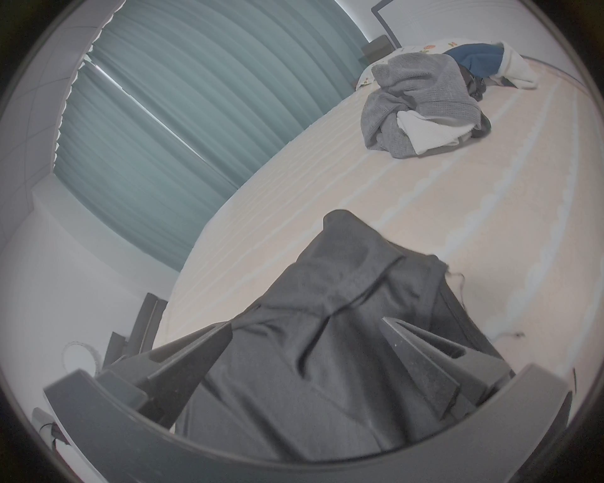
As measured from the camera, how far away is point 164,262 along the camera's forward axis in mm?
1872

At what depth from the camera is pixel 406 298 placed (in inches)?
4.49

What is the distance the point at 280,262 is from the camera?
0.863 ft

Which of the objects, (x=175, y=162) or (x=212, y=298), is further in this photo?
(x=175, y=162)

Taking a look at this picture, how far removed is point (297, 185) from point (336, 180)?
0.139 m

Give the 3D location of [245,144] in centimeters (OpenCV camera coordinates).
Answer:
(-45.9, -79.5, 117.7)

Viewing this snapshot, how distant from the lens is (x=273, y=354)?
163mm

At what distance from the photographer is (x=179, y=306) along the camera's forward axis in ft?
1.749

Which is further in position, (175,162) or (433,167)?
(175,162)

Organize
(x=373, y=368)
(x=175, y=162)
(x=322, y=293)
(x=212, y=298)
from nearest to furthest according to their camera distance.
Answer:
(x=373, y=368)
(x=322, y=293)
(x=212, y=298)
(x=175, y=162)

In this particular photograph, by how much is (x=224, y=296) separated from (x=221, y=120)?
53.19 inches

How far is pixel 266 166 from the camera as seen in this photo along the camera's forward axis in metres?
0.923

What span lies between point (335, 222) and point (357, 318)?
0.319 feet

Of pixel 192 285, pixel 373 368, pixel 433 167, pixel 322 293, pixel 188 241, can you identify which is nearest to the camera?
pixel 373 368

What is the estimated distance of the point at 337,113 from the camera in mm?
645

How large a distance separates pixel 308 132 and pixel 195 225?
150.6 cm

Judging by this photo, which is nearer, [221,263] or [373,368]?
[373,368]

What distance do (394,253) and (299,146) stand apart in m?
0.733

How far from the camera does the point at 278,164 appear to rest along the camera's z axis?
2.402 ft

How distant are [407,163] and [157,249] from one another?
8.397 ft

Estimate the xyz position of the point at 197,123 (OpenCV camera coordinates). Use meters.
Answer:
(-0.832, -0.945, 0.978)

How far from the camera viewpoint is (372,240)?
0.414 ft

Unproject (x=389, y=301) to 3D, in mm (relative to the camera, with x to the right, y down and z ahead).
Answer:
(77, 52, 126)
